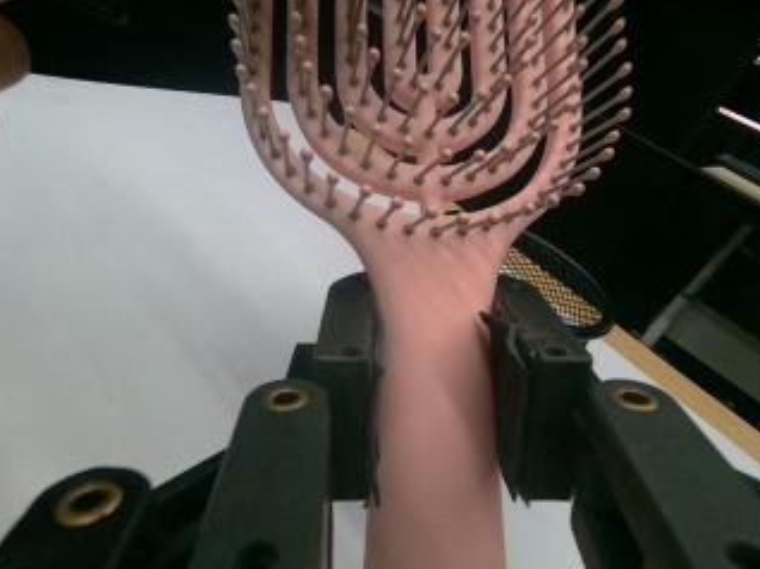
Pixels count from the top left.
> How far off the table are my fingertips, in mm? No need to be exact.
128
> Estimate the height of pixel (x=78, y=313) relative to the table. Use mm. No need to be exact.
0
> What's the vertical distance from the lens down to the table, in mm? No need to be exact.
185
